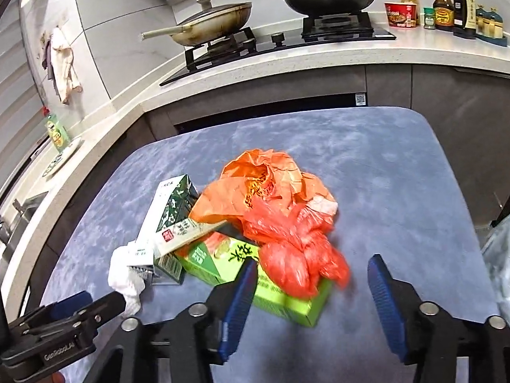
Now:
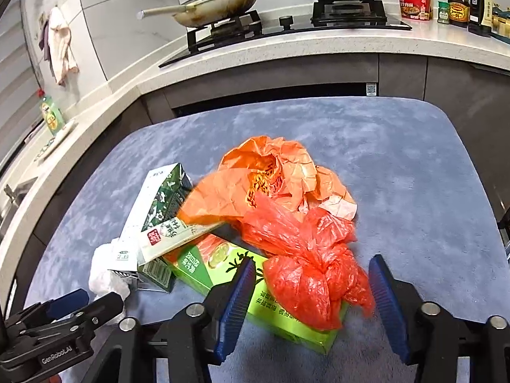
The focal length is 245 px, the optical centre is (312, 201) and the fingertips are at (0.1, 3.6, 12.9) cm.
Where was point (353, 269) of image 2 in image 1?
[326, 248]
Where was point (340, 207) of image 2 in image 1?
[323, 205]
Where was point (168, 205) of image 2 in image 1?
[178, 210]
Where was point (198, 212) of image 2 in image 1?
[206, 212]
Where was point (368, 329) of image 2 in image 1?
[348, 304]
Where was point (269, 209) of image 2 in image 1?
[262, 208]
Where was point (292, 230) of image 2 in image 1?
[279, 222]
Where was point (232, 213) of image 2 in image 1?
[233, 212]
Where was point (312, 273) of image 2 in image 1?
[294, 253]
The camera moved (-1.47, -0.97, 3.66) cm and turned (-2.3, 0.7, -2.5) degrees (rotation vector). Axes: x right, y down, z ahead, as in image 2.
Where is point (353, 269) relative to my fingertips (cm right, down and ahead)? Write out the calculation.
Match in image 1: (326, 248)
Lens distortion: small
Corrected for the turn = (326, 248) rotated by (2.3, -0.7, 2.5) degrees = (321, 238)
Disparity in x = 321 - 353 = -32 px
Pixels from centre = 321 - 312 = 9 px
Depth = (focal length * move right - pixels from centre * move ahead) / disparity = (245 * (-1.47) - 9 * 3.66) / (-32) = (-360.15 - 32.94) / (-32) = -393.09 / (-32) = 12.3 cm
Right of the camera = (x - centre x) * depth / focal length = (353 - 312) * 12.3 / 245 = 2.1 cm
Down from the camera = (y - centre y) * depth / focal length = (269 - 201) * 12.3 / 245 = 3.4 cm
Offset = (right, down, depth) - fingertips = (2.1, 3.4, 12.3) - (0.1, 3.6, 12.9) = (2.0, -0.2, -0.6) cm
Is that point where the fingertips would close? yes
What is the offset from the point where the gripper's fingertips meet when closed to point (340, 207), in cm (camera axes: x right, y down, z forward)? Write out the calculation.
Match in image 1: (323, 205)
Lens distortion: small
Corrected for the turn = (323, 205) rotated by (2.3, -0.7, 2.5) degrees = (320, 196)
Disparity in x = 320 - 340 = -20 px
Pixels from centre = 320 - 312 = 8 px
Depth = (focal length * move right - pixels from centre * move ahead) / disparity = (245 * (-1.47) - 8 * 3.66) / (-20) = (-360.15 - 29.28) / (-20) = -389.43 / (-20) = 19.5 cm
Right of the camera = (x - centre x) * depth / focal length = (340 - 312) * 19.5 / 245 = 2.2 cm
Down from the camera = (y - centre y) * depth / focal length = (207 - 201) * 19.5 / 245 = 0.5 cm
Offset = (right, down, depth) - fingertips = (2.2, 0.5, 19.5) - (0.1, 3.6, 12.9) = (2.1, -3.1, 6.6) cm
Is that point where the fingertips would close? no
